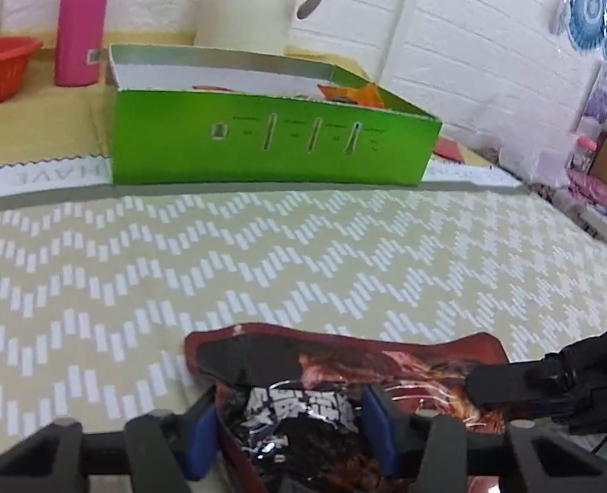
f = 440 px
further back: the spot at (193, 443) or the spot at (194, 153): The spot at (194, 153).
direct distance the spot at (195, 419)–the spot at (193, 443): 1.0 centimetres.
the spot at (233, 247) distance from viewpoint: 25.7 centimetres.
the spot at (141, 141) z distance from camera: 27.7 centimetres.
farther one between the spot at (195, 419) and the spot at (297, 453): The spot at (297, 453).
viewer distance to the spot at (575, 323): 28.3 centimetres.
